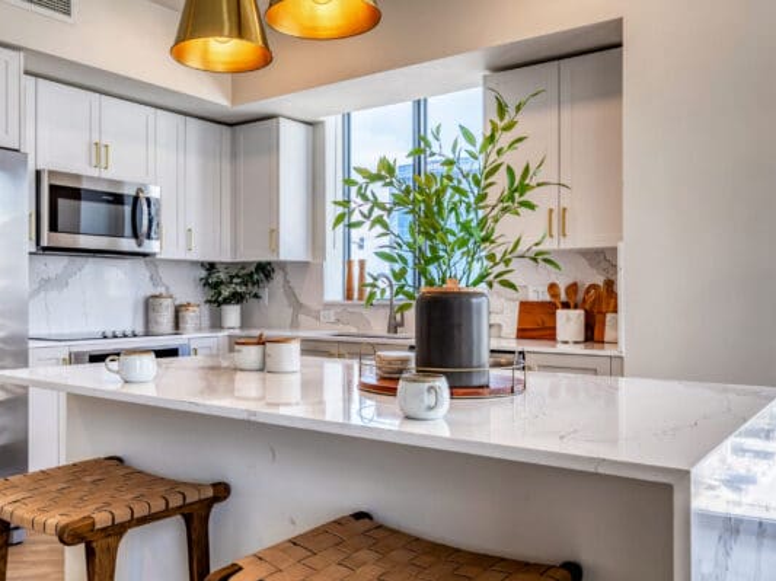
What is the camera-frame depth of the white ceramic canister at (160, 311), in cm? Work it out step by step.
Edges: (161, 292), (161, 335)
Real span parallel to the image plane ≈ 26.7 cm
Span in the image = 335 - 292 = 43 px
Focal length ≈ 740 px
Distance from the camera = focal length * real span / span in the image = 740 * 26.7 / 43 = 459.5 cm
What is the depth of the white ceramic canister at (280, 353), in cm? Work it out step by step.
Edges: (263, 355), (301, 355)
Real span parallel to the image plane ≈ 10.1 cm
Span in the image = 301 - 263 = 38 px
Distance from the camera = focal length * real span / span in the image = 740 * 10.1 / 38 = 196.7 cm
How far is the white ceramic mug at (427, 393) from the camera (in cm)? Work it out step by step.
Edges: (396, 396), (450, 396)
Real span parallel to the image plane ≈ 9.4 cm
Span in the image = 450 - 396 = 54 px
Distance from the camera = focal length * real span / span in the image = 740 * 9.4 / 54 = 128.8 cm
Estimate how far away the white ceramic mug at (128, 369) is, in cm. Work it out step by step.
Edges: (105, 367), (158, 365)
Real span parallel to the image plane ≈ 13.0 cm
Span in the image = sqrt((158 - 105)^2 + (367 - 365)^2) = 53 px
Distance from the camera = focal length * real span / span in the image = 740 * 13.0 / 53 = 181.5 cm
